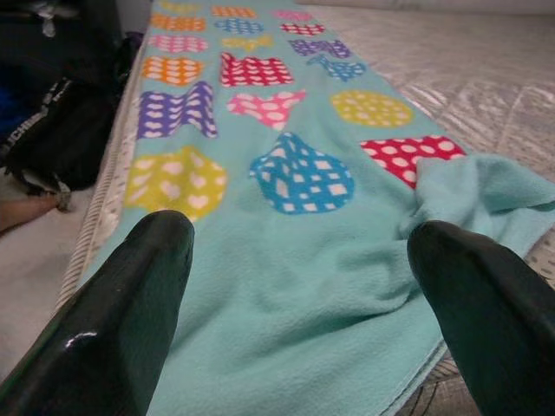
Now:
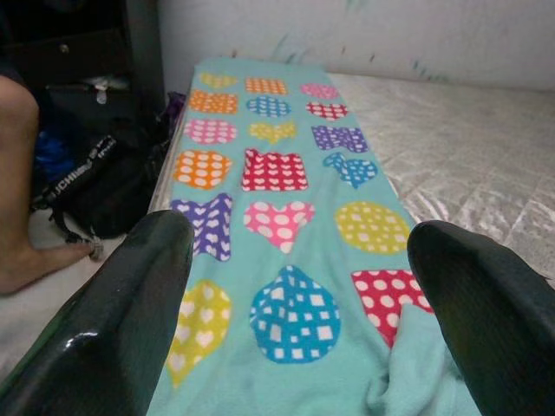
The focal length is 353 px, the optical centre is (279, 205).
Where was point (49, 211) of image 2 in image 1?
[5, 168]
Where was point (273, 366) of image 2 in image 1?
[285, 216]
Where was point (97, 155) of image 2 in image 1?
[52, 99]
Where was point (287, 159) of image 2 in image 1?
[267, 62]
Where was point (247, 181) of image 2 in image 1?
[226, 79]
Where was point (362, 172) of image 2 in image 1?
[350, 70]
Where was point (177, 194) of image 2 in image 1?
[148, 87]
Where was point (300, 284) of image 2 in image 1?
[302, 151]
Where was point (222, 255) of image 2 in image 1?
[208, 132]
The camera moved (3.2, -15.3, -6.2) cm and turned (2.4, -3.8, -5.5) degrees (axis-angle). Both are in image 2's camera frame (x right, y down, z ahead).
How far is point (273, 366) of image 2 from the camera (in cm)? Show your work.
In image 1: (285, 216)
Lens distortion: small
Corrected for the turn = (285, 216) rotated by (-2.4, 3.8, 5.5) degrees = (307, 233)
Disparity in y = 233 − 366 = -133 px
Pixels from centre = 233 − 205 = 28 px
Depth = (focal length × move down − pixels from centre × move ahead) ÷ disparity = (353 × (-15.3) − 28 × (-6.2)) ÷ (-133) = (-5400.9 − (-173.6)) ÷ (-133) = -5227.3 ÷ (-133) = 39.3 cm
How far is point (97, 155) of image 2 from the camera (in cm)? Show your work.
In image 1: (52, 99)
Lens distortion: small
Corrected for the turn = (52, 99) rotated by (-2.4, 3.8, 5.5) degrees = (96, 100)
Disparity in y = 100 − 155 = -55 px
Pixels from centre = 100 − 205 = -105 px
Depth = (focal length × move down − pixels from centre × move ahead) ÷ disparity = (353 × (-15.3) − (-105) × (-6.2)) ÷ (-55) = (-5400.9 − 651) ÷ (-55) = -6051.9 ÷ (-55) = 110.0 cm
